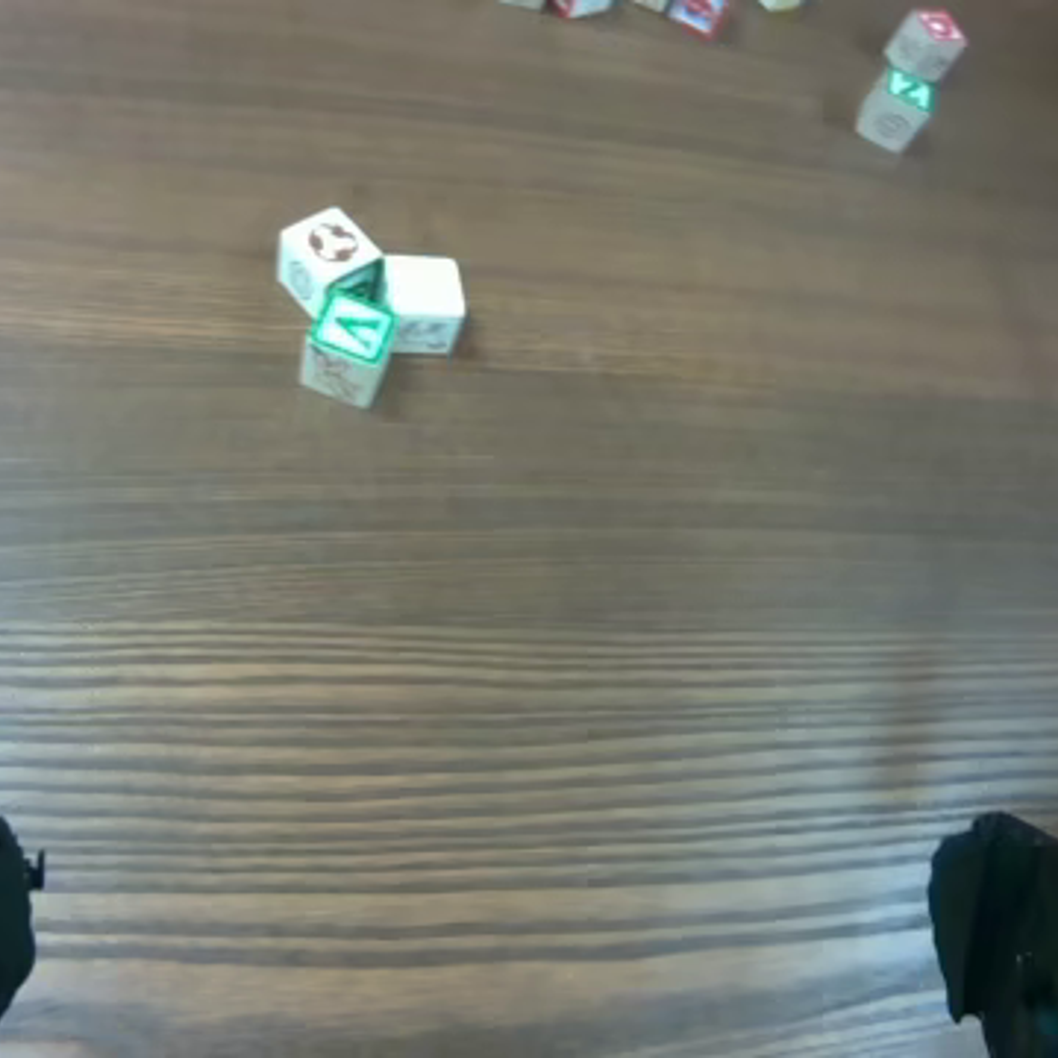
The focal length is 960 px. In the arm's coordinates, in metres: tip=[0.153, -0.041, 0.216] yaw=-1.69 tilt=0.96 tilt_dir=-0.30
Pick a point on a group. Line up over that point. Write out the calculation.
Group: at (362, 304)
Going straight down, the gripper lands at: (303, 970)
Gap right in the picture ≈ -0.001 m
Gap up in the picture ≈ 0.240 m
Picture right, in the arm's axes = (cos(yaw), sin(yaw)) = (cos(-1.69), sin(-1.69)) = (-0.119, -0.993)
Picture up, in the arm's axes = (-sin(yaw), cos(yaw)) = (0.993, -0.119)
Move = gap right × picture right + gap up × picture up = -0.001 × (-0.119, -0.993) + 0.240 × (0.993, -0.119) = (0.238, -0.028) m
Target = tip + move = (0.153, -0.041) + (0.238, -0.028) = (0.391, -0.069) m
Distance to move = √(0.238² + (-0.028)²) = 0.240 m
Already lined up (within 0.02 m)? 0.240 ≥ 0.02, so no
